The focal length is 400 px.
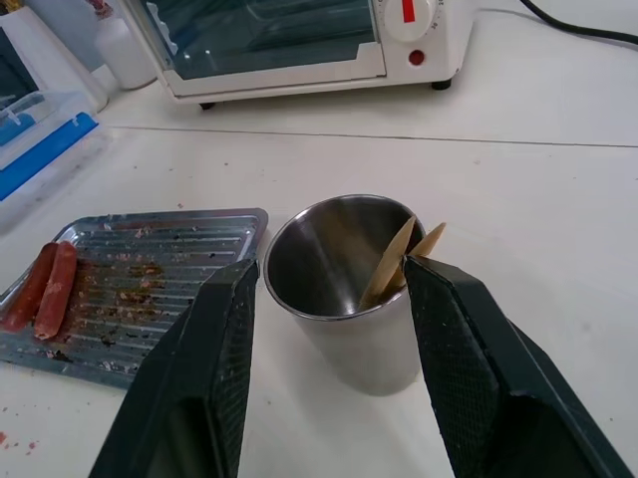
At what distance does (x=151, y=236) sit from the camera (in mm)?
324

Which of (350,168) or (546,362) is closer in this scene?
(546,362)

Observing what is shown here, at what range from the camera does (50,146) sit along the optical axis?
0.437 metres

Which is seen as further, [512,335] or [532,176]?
[532,176]

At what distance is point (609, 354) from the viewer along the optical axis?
169mm

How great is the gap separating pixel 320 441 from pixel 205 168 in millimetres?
286

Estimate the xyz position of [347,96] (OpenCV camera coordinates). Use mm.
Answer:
(37, -147, 410)

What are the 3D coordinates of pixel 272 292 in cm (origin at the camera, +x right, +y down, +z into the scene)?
(-1.5, 2.1, 15.0)

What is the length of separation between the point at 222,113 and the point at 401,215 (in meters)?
0.368

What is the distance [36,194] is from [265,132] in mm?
276

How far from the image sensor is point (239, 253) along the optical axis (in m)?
0.277

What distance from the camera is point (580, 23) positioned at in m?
0.367

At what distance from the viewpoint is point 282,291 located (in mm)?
162

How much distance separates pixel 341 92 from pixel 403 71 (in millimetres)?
99

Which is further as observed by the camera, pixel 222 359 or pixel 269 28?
pixel 269 28

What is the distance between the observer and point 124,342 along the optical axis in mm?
254

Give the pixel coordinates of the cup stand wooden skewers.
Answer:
(395, 264)

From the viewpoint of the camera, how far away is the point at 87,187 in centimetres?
44.2
